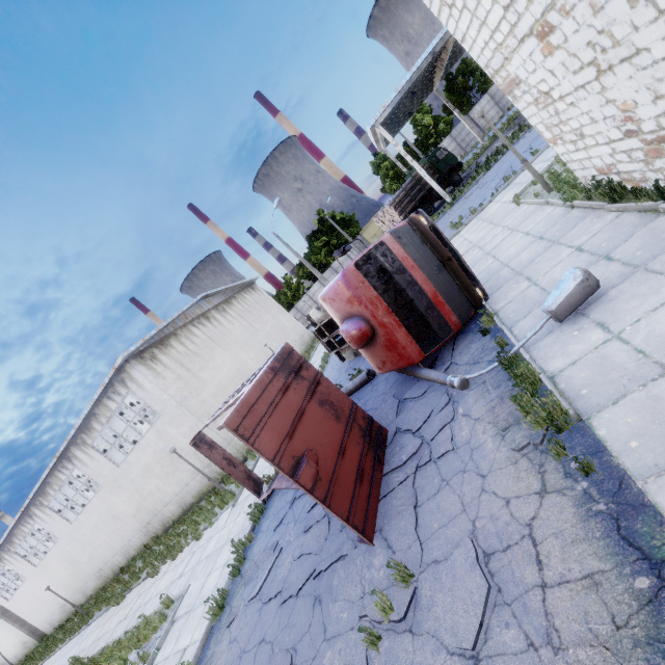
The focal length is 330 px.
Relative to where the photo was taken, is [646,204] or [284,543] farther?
[284,543]

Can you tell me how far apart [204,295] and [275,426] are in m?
20.3

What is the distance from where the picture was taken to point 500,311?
7.57 m

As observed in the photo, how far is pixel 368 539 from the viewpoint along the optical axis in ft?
17.1

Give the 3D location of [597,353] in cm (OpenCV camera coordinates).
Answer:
(366, 29, 458)

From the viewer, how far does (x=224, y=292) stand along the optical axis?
1053 inches

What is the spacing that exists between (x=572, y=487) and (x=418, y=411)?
145 inches

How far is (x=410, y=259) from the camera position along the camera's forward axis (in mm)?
7809

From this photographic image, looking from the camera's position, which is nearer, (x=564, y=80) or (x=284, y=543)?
(x=564, y=80)

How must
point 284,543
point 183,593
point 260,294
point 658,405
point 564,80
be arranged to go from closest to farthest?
point 658,405, point 564,80, point 284,543, point 183,593, point 260,294

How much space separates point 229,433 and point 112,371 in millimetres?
6476

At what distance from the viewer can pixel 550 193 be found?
10.4 m

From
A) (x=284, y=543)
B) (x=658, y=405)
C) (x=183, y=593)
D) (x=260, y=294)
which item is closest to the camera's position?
(x=658, y=405)

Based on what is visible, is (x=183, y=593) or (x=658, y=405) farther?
(x=183, y=593)

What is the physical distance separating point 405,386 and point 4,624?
47257 millimetres

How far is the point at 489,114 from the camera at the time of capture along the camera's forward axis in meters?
43.7

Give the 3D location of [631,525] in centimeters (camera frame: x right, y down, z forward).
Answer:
(266, 172, 296)

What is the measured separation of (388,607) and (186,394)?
1588 cm

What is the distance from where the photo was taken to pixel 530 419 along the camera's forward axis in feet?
14.3

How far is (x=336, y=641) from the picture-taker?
15.1ft

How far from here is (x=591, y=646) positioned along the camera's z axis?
2.62 metres

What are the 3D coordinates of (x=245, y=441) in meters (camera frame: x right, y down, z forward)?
(-1.28, 1.60, 4.89)

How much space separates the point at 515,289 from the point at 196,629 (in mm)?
11330
